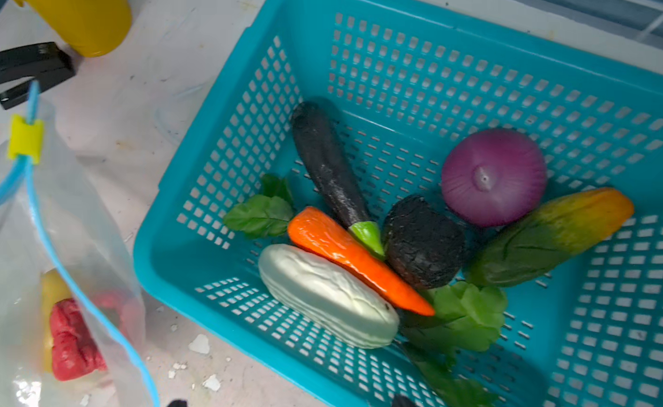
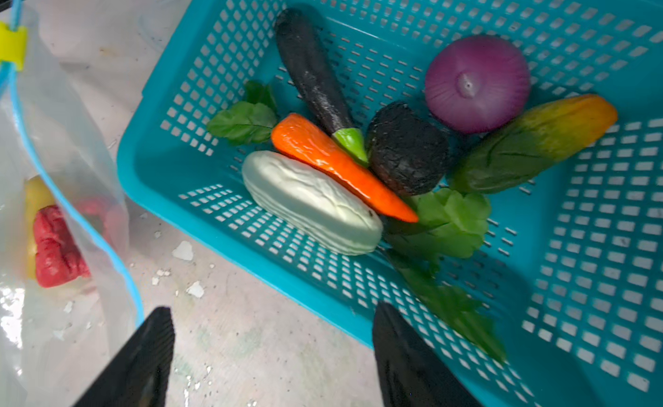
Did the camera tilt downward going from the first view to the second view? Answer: yes
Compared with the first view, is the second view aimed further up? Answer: no
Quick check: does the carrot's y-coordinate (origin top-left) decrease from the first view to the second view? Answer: yes
